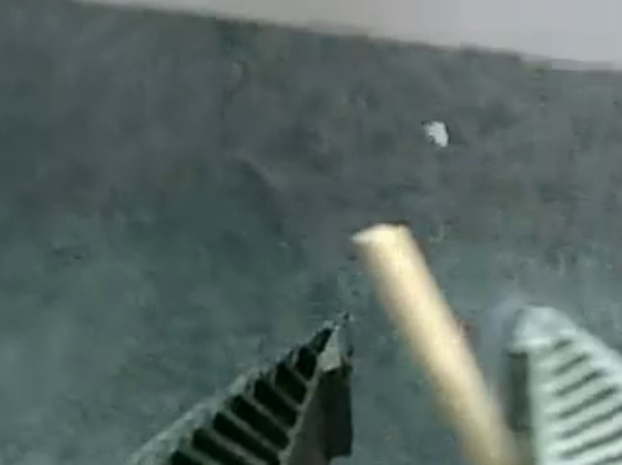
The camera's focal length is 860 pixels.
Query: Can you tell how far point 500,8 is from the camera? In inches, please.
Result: approximately 14.2 in
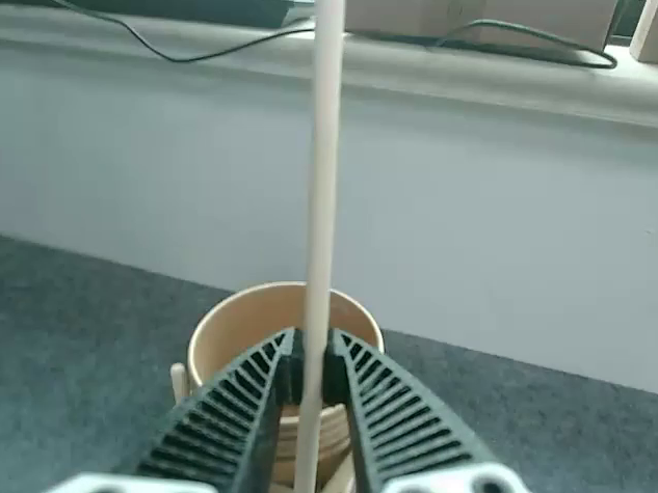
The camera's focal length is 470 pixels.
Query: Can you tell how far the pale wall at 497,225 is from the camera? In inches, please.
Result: approximately 15.2 in
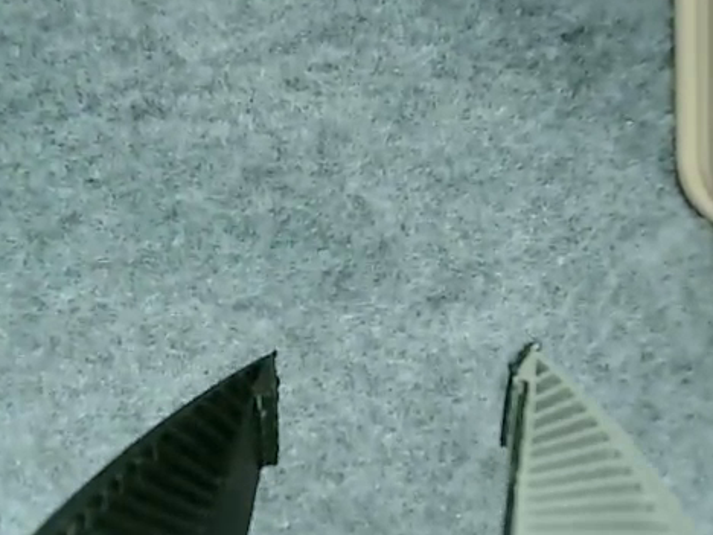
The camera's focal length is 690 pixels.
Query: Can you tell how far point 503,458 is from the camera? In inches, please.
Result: approximately 6.6 in
